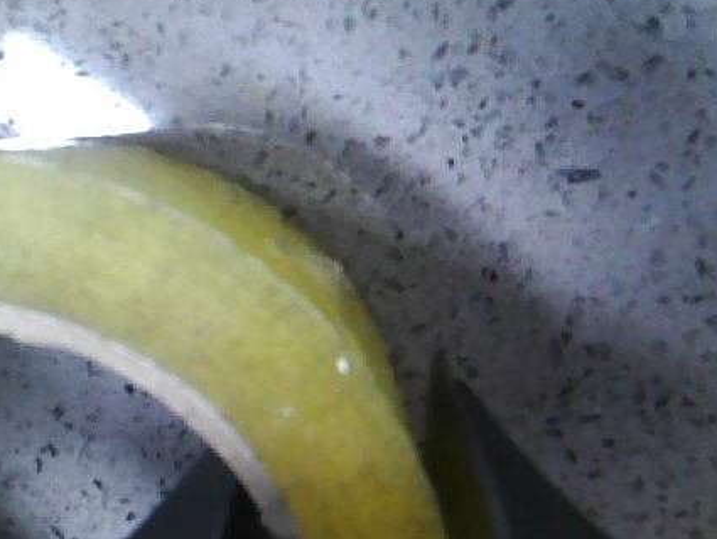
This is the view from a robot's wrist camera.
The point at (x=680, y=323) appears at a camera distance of 13.7 cm.
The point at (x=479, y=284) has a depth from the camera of 13.8 cm.
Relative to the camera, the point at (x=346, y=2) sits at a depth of 13.1 cm.
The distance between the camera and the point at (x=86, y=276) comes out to 8.4 cm.
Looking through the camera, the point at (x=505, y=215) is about 13.6 cm away.
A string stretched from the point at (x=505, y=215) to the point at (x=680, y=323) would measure 3.3 cm.
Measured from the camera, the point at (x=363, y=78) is 13.3 cm away.
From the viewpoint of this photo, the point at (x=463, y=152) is 13.4 cm away.
